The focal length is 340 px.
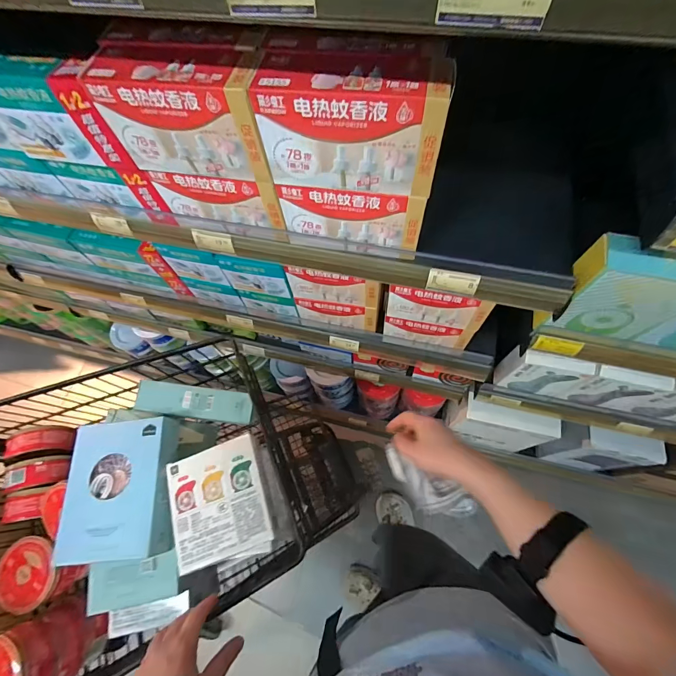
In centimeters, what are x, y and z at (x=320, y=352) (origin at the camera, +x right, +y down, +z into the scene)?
(-4.7, 3.9, 93.1)

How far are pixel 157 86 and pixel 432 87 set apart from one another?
26.3cm

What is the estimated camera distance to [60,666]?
1.615 ft

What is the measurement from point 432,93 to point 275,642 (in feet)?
5.215

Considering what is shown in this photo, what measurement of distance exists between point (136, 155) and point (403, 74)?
33.0cm

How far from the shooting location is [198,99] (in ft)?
1.083

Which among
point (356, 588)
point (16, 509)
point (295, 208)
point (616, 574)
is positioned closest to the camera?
point (616, 574)

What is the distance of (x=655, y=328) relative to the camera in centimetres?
47.4

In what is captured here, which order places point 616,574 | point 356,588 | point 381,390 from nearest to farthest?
point 616,574 → point 381,390 → point 356,588

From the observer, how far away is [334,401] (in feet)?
4.216

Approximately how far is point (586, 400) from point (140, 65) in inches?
37.51

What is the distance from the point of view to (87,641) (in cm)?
52.8

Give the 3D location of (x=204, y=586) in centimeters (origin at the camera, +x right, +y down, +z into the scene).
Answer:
(-21.2, 39.4, 53.9)

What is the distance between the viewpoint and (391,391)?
3.443 feet

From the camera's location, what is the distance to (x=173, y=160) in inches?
16.17

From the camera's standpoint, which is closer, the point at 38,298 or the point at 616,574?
the point at 616,574

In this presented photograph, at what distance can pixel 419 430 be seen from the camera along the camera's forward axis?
0.451 m

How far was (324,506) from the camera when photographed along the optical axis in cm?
122.5

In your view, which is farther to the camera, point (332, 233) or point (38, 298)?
point (38, 298)

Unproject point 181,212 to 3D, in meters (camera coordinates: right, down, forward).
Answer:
(-0.232, -0.187, 0.505)

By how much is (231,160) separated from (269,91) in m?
0.097

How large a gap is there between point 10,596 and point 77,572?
0.085 metres

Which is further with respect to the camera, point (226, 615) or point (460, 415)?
point (226, 615)
